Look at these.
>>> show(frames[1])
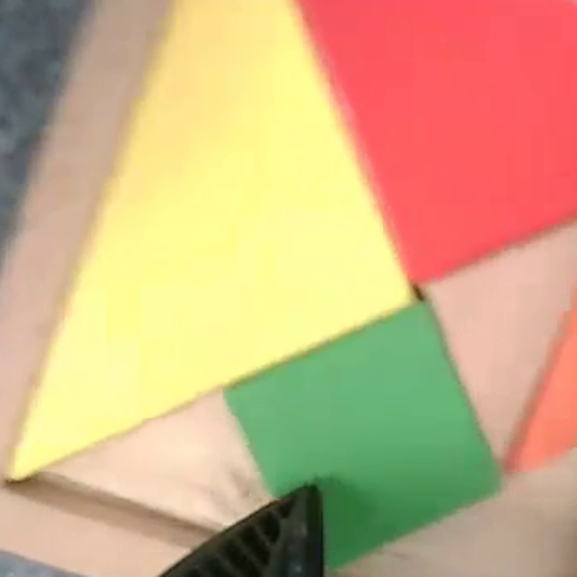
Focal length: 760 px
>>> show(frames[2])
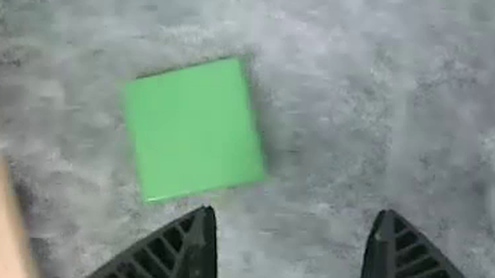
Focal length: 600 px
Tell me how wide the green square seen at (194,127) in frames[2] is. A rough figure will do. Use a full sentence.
To grasp the green square seen at (194,127) in frames[2], the gripper must open about 0.04 metres.
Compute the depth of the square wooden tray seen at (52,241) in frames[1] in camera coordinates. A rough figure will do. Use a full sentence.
The square wooden tray seen at (52,241) in frames[1] lies at roughly 0.12 metres from the camera.
